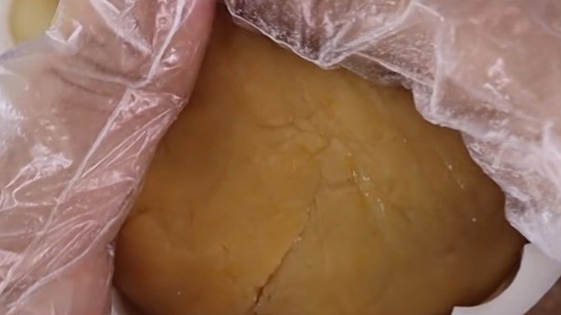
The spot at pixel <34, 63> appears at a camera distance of 0.238 m.
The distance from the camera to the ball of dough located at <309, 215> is 0.254 m.
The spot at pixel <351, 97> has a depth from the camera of 0.252 m.
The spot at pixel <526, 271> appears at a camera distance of 0.263 m.
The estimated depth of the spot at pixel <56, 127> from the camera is 0.239 m.
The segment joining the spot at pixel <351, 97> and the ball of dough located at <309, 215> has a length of 0.024 m.
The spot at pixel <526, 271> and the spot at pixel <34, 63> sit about 0.104 m from each other.
